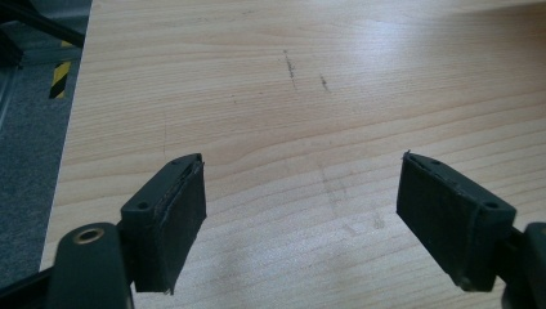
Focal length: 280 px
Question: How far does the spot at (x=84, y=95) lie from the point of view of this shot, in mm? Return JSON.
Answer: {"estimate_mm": 183}

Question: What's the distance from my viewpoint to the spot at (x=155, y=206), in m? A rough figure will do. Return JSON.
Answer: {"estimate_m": 0.07}

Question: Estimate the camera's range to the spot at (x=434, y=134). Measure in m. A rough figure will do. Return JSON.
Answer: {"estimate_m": 0.17}

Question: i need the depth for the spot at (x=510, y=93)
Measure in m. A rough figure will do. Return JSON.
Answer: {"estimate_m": 0.19}

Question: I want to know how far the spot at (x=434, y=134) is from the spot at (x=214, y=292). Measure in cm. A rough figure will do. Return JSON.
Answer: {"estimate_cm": 15}

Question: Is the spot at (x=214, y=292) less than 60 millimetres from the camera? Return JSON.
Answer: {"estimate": false}

